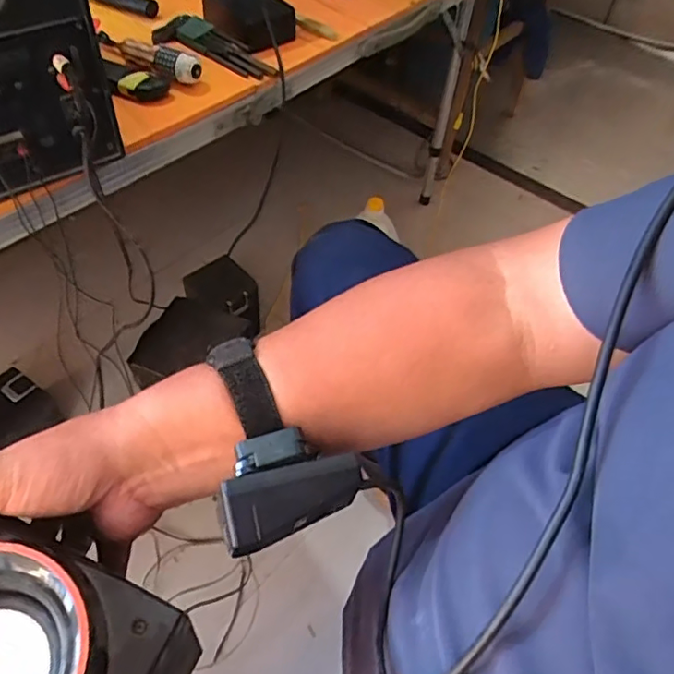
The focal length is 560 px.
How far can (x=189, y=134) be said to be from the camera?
0.613 meters

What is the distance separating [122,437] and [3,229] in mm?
311

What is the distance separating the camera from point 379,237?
0.576 m

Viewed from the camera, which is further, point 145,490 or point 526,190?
point 526,190

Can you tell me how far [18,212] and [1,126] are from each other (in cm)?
7.2

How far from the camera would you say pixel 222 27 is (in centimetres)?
70.0

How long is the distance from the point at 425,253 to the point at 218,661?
1028 millimetres

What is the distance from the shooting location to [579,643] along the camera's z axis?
207 millimetres

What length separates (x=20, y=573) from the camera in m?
0.256

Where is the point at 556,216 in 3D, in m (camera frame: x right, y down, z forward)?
(0.529, -0.291, 1.371)

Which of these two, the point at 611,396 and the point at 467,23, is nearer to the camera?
the point at 611,396

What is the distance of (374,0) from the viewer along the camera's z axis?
2.580ft

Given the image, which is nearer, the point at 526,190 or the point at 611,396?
the point at 611,396

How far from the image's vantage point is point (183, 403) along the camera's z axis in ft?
0.943

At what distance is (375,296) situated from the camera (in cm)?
30.5

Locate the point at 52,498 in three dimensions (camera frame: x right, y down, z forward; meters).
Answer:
(-0.135, 0.077, 0.265)

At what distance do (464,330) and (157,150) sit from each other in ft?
1.461

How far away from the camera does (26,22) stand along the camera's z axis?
0.413 m

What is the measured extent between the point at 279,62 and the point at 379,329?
0.511 meters

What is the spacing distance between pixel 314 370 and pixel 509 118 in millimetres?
1376

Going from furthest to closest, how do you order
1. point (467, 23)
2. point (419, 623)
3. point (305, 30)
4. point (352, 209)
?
point (352, 209), point (467, 23), point (305, 30), point (419, 623)

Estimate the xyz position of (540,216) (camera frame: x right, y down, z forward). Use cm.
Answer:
(49.2, -29.2, 137.3)

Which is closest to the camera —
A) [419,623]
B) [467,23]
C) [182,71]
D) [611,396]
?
[611,396]
